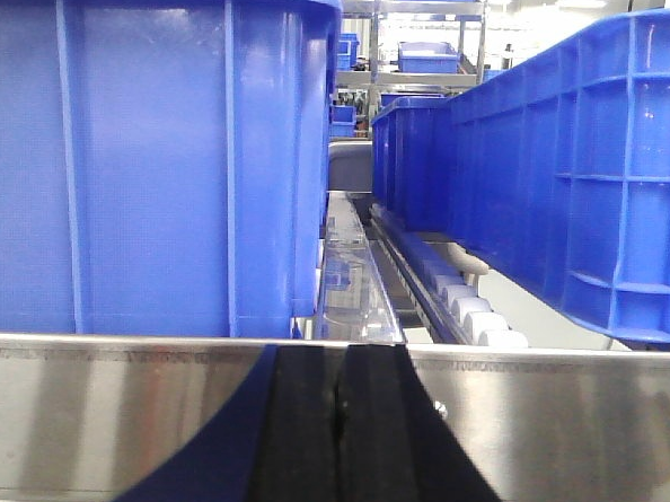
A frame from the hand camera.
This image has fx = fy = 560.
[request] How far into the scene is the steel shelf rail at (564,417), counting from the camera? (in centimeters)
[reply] Looks like 24 centimeters.
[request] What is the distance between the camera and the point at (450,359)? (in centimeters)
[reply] 24 centimeters or so.
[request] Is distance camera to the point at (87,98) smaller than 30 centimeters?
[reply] Yes.
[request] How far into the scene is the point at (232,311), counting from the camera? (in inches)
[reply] Approximately 10 inches.
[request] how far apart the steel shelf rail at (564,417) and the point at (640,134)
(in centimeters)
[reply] Close to 14 centimeters.
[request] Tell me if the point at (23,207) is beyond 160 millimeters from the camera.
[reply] Yes.
